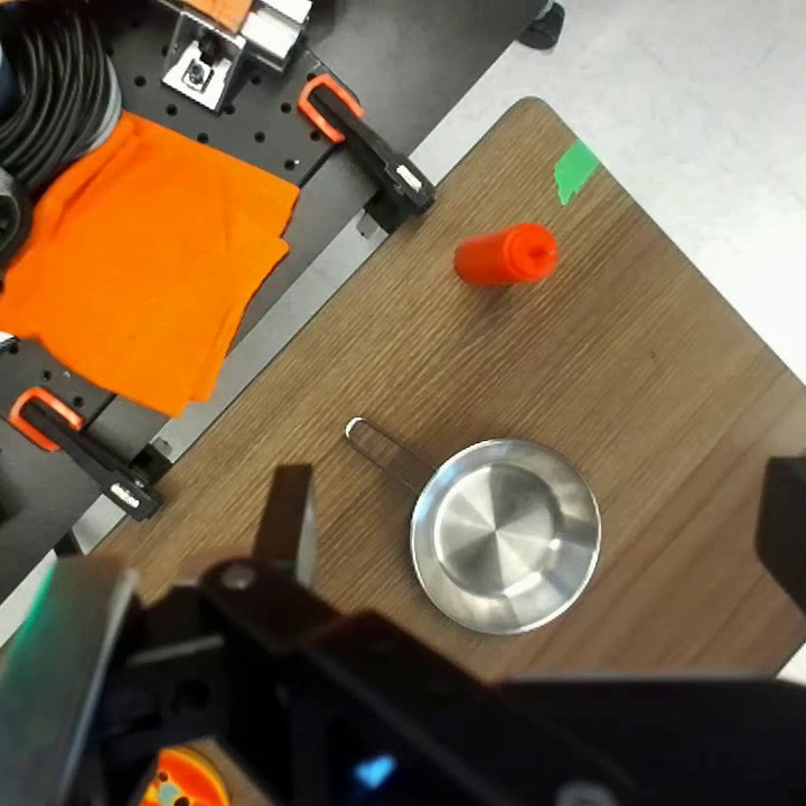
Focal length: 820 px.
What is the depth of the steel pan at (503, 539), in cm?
58.1
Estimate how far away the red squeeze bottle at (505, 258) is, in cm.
49.8
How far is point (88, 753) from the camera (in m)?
0.085
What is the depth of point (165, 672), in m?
0.111
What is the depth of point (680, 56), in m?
1.321
